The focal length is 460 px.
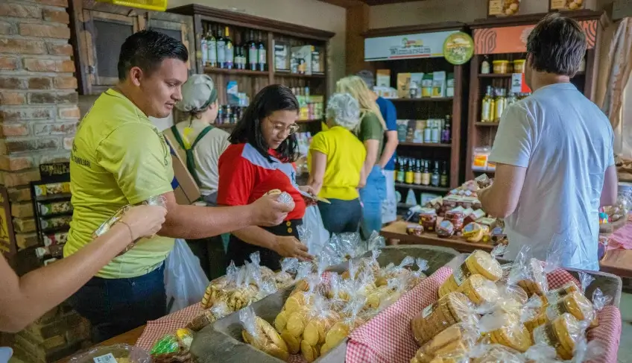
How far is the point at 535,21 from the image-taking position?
421 centimetres

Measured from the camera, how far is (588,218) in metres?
1.63

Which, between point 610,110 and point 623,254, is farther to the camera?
point 610,110

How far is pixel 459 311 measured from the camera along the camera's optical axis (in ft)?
3.18

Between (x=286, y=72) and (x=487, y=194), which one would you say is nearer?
(x=487, y=194)

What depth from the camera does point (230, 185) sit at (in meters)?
1.89

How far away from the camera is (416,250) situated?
1574 mm

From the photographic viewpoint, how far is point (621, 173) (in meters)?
3.92

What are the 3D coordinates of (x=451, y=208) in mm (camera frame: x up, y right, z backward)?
(-174, 877, -2992)

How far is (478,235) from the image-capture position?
2537 mm

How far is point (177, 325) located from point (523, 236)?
124cm

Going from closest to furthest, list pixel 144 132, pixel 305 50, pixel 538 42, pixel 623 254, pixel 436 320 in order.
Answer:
1. pixel 436 320
2. pixel 144 132
3. pixel 538 42
4. pixel 623 254
5. pixel 305 50

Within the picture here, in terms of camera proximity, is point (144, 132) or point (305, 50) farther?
point (305, 50)

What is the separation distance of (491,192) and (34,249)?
2421 millimetres

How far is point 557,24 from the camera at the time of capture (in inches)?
63.0

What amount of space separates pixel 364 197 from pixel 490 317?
2.98 m

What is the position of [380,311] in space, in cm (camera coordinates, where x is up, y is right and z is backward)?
(-29, 15, -104)

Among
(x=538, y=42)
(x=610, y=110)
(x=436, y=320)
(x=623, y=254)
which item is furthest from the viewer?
(x=610, y=110)

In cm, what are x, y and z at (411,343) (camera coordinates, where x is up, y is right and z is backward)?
(-36, 21, -103)

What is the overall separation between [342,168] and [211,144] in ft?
2.86

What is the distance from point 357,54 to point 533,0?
2.01m

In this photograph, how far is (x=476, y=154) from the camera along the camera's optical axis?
15.9 ft

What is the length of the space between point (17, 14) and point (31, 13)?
0.08 m
